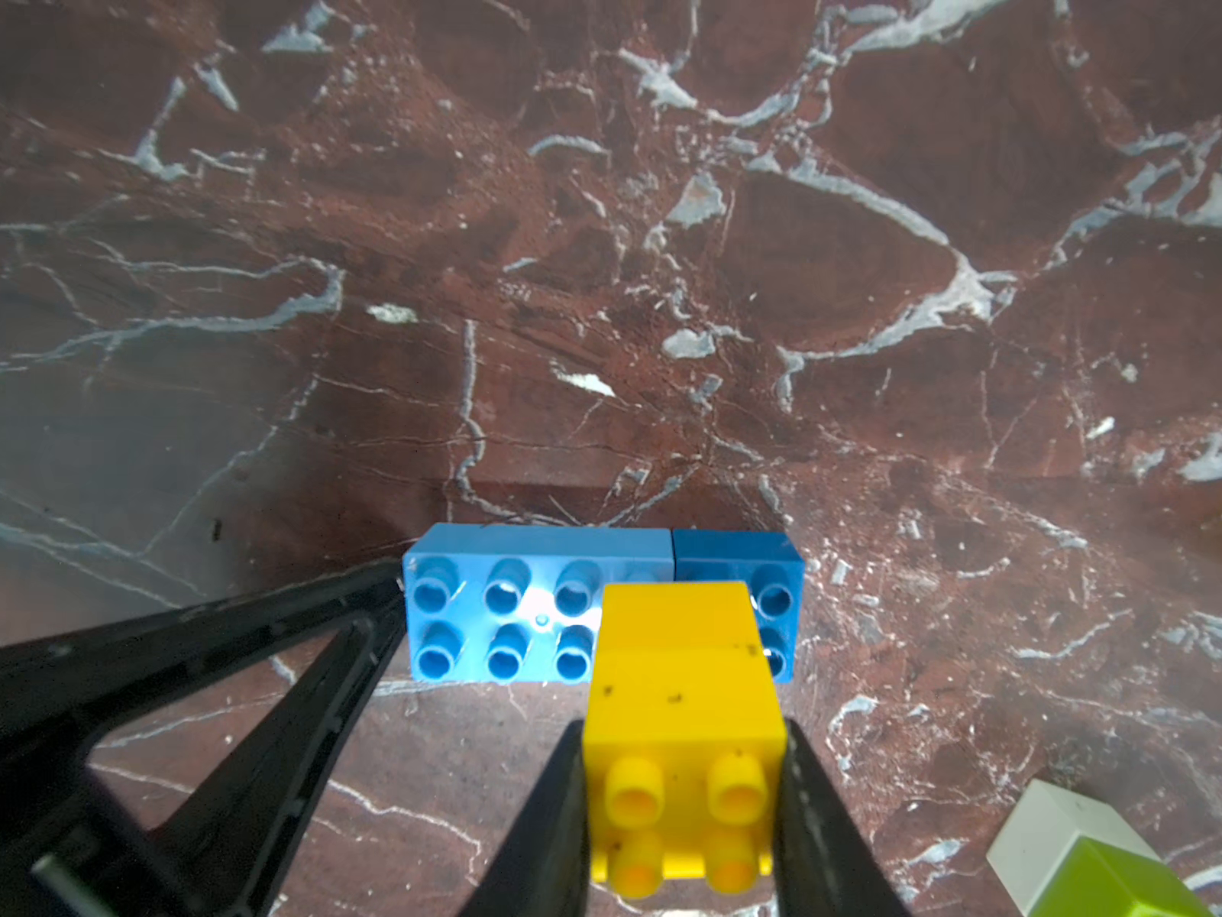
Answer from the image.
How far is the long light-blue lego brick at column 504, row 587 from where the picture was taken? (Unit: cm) 12 centimeters
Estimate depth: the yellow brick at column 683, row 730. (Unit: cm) 8 centimeters
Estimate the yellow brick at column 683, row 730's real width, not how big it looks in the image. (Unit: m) 0.03 meters
